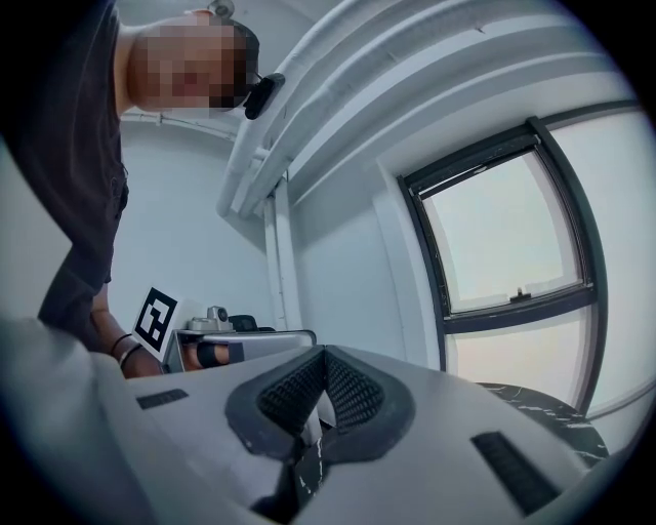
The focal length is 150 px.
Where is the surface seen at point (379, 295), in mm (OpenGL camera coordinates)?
(227, -129, -680)

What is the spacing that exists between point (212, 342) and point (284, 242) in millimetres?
819

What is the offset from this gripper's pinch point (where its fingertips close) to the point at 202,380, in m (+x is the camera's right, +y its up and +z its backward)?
(-0.048, 0.004, 0.060)

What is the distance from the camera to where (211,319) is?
15.6 centimetres

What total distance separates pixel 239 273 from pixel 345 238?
2.788ft

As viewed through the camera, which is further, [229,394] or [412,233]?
[412,233]

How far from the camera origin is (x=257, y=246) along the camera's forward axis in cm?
126.8

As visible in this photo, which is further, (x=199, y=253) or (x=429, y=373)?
(x=199, y=253)

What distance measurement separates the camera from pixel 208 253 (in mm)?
966

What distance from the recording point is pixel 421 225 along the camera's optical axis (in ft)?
2.495

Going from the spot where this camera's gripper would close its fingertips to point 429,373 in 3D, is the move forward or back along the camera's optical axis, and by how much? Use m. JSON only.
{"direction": "back", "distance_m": 0.043}

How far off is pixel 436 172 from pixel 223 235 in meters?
1.499

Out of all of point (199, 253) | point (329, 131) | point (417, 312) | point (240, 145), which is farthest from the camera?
point (199, 253)

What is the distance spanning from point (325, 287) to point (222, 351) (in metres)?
0.811

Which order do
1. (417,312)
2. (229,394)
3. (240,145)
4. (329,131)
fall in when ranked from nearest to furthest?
(229,394)
(417,312)
(240,145)
(329,131)

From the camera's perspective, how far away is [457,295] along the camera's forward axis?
0.695 metres

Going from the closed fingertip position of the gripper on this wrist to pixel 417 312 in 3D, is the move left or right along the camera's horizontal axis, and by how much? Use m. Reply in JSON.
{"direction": "right", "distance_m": 0.350}

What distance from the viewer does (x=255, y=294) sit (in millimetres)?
1140

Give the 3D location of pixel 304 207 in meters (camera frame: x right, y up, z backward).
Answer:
(-0.178, 0.434, -1.081)

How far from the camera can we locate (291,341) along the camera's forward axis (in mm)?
152

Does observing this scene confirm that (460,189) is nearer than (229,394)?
No

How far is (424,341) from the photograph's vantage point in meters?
0.518

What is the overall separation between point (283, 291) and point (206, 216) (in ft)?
2.931

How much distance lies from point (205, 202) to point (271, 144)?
0.860 metres

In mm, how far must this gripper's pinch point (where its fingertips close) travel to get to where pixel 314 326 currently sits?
977

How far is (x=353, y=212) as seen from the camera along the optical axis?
787 millimetres

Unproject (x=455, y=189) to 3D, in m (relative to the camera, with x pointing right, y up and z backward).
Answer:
(0.682, 0.424, -0.654)
